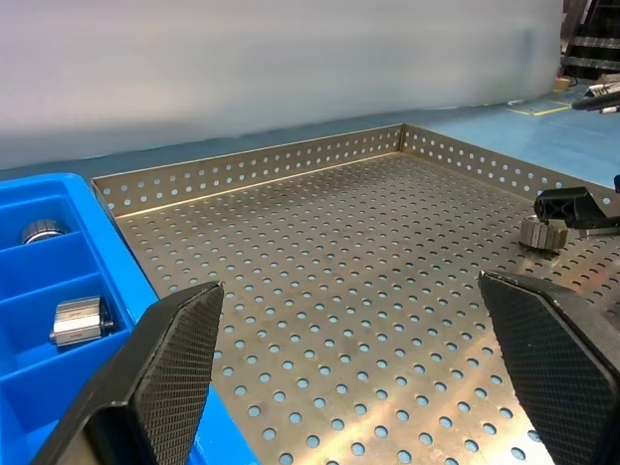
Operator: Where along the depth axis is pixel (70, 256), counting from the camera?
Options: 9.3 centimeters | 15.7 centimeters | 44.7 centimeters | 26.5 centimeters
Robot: 26.5 centimeters
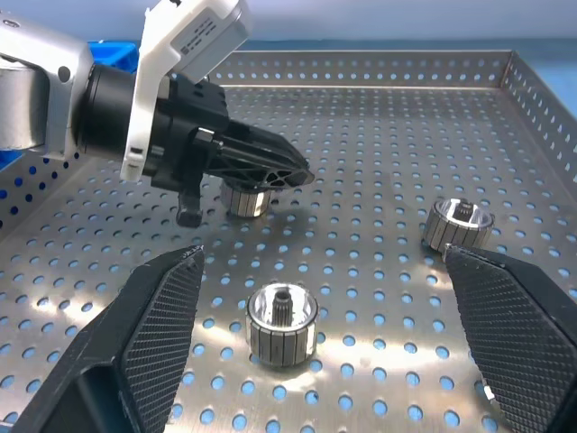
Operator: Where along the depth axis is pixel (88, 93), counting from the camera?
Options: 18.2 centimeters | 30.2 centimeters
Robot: 18.2 centimeters
